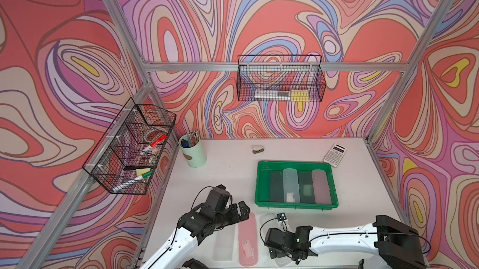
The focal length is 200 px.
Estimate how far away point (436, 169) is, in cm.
78.4
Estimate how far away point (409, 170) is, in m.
0.939
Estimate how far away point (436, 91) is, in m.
0.788
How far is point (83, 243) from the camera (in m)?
0.625
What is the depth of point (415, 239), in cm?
46.9
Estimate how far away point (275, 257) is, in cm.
74.0
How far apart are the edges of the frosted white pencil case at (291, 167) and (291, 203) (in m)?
0.195
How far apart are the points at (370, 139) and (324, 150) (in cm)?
33.0
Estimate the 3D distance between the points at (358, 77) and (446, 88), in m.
0.348
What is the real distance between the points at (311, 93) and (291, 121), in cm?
28.7
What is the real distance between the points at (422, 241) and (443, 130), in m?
0.477
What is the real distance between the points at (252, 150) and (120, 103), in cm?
64.2
